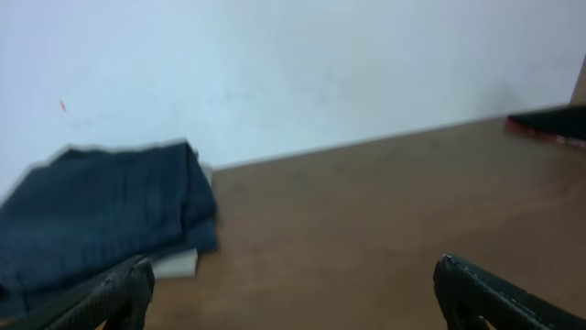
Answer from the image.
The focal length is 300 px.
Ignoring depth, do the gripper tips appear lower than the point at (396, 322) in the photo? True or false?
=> false
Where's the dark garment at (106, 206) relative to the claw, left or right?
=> left
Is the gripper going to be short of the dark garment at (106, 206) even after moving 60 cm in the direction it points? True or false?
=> false
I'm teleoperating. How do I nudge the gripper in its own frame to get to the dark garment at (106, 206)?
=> 24.5 cm to the left; 14.4 cm down; 24.8 cm forward
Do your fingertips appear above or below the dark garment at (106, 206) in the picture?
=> below
